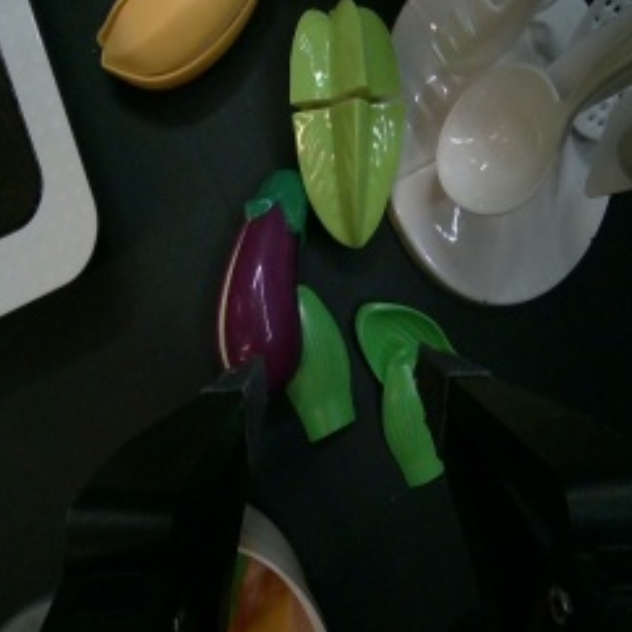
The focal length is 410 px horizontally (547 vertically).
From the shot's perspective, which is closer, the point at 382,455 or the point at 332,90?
the point at 332,90

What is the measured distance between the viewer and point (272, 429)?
0.207 m

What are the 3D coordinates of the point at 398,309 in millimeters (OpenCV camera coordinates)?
(42, -2, 207)

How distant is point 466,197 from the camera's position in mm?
175

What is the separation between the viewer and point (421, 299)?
0.221 meters

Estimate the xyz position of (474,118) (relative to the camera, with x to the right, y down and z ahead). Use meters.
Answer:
(0.066, -0.062, 0.172)

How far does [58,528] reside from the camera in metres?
0.190

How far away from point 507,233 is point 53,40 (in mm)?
232

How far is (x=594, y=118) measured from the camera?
0.204 metres

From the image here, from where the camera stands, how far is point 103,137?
0.193 m

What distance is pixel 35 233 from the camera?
6.24 inches

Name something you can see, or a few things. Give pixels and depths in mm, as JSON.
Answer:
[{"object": "purple eggplant", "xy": [265, 280], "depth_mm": 178}, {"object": "white dish", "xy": [494, 262], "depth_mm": 215}, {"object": "green star fruit", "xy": [346, 118], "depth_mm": 167}]

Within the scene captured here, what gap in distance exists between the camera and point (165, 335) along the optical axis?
0.651 ft

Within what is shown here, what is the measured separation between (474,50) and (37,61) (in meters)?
0.173

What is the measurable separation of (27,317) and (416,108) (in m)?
0.198

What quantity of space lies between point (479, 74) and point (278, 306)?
11.6 centimetres

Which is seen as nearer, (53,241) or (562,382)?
(53,241)
